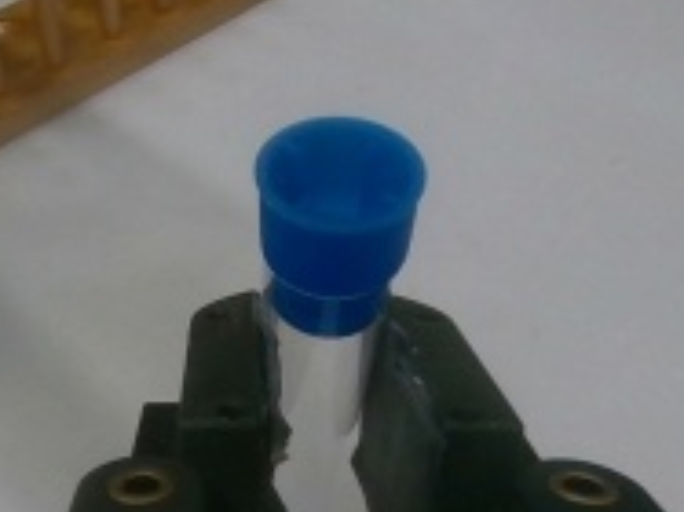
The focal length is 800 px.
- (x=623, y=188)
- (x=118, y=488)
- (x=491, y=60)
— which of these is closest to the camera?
(x=118, y=488)

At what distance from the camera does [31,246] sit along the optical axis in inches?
11.13

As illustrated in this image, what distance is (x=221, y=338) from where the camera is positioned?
89 millimetres

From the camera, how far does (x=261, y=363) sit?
0.085m

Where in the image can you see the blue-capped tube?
(342,221)

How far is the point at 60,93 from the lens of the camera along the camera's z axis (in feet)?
1.082

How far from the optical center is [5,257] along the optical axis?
278 mm

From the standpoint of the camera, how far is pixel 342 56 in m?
0.378

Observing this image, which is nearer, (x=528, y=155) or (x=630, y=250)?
(x=630, y=250)

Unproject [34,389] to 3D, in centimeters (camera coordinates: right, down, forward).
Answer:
(-9.8, 4.2, 24.2)

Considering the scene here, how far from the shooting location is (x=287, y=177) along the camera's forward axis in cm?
7.5

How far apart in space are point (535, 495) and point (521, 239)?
239mm

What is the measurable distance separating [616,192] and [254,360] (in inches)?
10.60

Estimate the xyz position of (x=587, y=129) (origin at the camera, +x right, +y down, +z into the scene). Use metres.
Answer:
(0.100, -0.051, 0.351)

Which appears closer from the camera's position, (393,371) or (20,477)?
(393,371)

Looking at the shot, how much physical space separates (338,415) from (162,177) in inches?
9.40

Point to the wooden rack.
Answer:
(12, 31)

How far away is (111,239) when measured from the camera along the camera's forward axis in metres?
0.289

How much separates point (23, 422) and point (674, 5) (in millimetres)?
364
